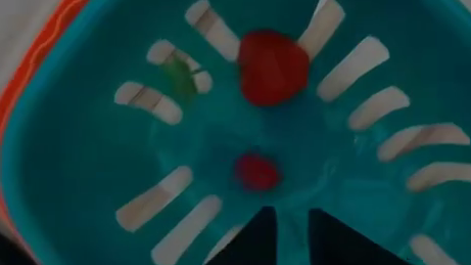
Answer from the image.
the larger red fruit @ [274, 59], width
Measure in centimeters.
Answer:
around 3.8 centimetres
